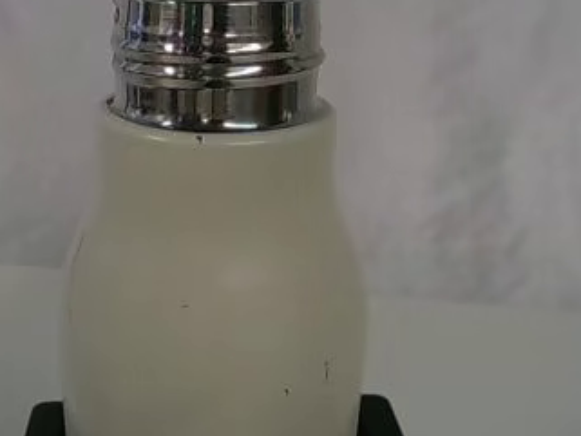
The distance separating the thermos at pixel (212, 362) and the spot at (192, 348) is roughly 0.005 metres.
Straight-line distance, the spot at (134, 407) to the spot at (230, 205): 0.044 metres.
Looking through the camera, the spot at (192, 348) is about 0.130 metres away.
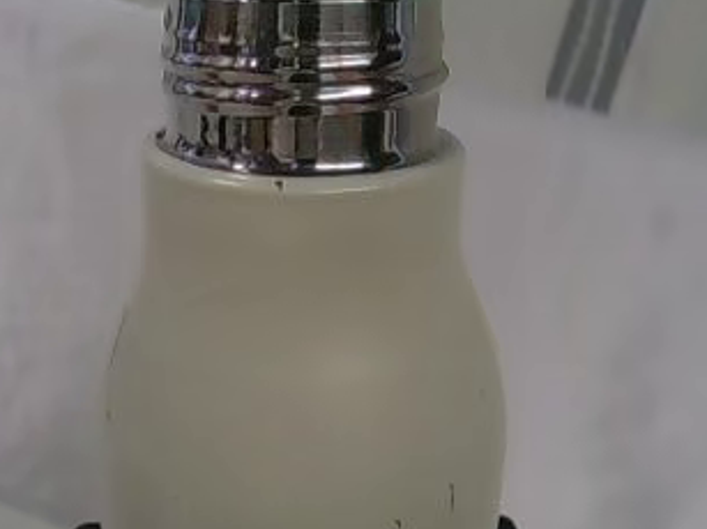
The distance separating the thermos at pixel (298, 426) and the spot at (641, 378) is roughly 0.437 metres.
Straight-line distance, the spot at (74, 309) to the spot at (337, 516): 0.480 metres.
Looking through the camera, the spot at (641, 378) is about 0.528 metres away.
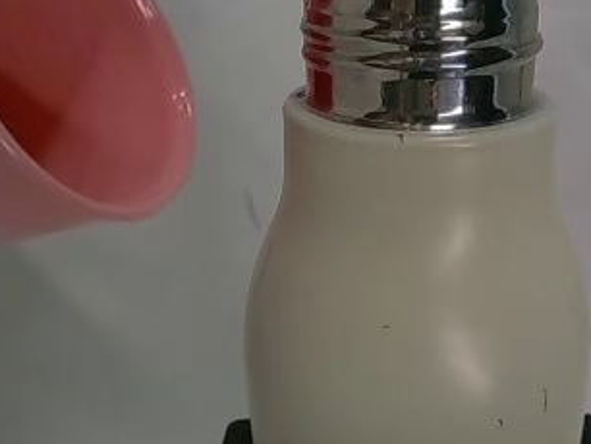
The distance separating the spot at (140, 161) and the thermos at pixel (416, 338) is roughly 0.083 metres.
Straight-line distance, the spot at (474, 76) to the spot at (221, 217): 0.236 metres.
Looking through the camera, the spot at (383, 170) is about 0.122 metres away.
